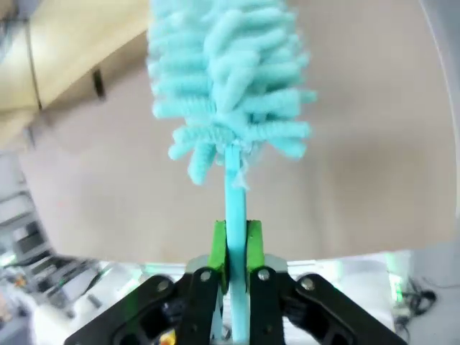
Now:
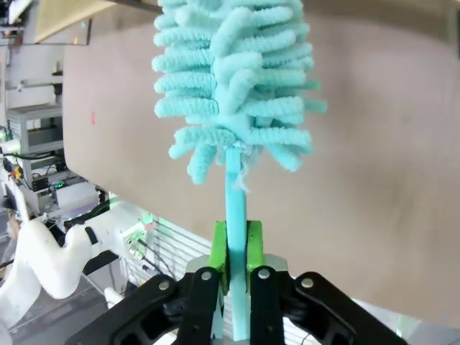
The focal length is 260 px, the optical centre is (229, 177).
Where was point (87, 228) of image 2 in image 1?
[89, 296]
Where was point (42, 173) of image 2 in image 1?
[44, 275]
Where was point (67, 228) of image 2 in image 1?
hidden
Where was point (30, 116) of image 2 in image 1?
[15, 225]
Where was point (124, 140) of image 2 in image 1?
[87, 209]
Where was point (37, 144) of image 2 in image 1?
[30, 249]
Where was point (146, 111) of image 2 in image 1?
[93, 179]
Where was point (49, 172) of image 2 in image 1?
[50, 271]
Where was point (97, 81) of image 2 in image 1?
[52, 171]
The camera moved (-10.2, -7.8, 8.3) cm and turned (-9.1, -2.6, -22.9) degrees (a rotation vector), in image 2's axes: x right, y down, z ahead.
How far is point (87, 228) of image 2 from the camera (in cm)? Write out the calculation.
In image 1: (89, 296)
Lens distortion: too large to triangulate
Estimated depth ≈ 68.6 cm
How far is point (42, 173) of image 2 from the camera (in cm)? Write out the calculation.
In image 1: (44, 275)
Lens distortion: too large to triangulate
Estimated depth ≈ 183.9 cm
